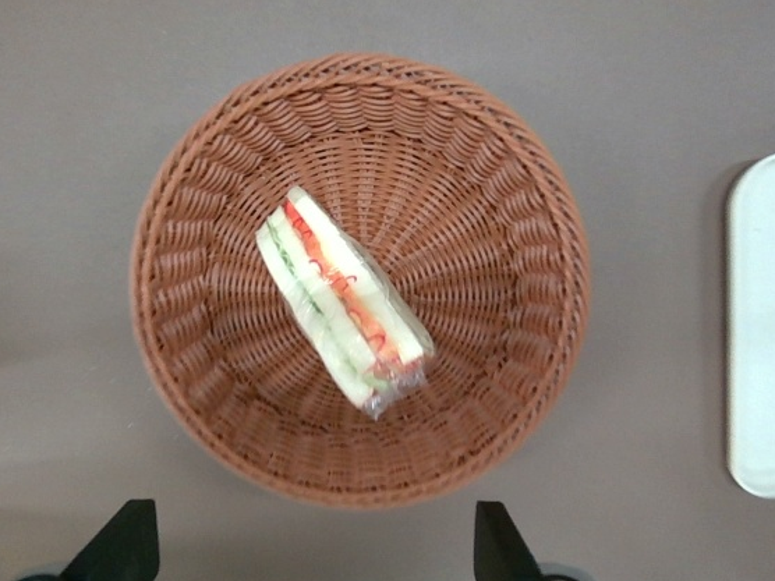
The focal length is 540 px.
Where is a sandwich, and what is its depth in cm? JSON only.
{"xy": [336, 300], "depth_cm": 29.9}
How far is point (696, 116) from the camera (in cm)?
36.9
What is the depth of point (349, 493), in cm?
38.2
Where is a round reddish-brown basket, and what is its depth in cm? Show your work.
Location: (495, 202)
Opposite edges: (153, 183), (566, 377)
Size in the image = √((566 − 153)² + (377 − 183)²) = 456 px
Physical size ≈ 28.8 cm
Depth = focal length × physical size / size in the image = 540 × 28.8 / 456 = 34.1 cm
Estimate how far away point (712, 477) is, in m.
0.437
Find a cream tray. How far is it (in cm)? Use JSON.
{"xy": [768, 342], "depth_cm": 40.7}
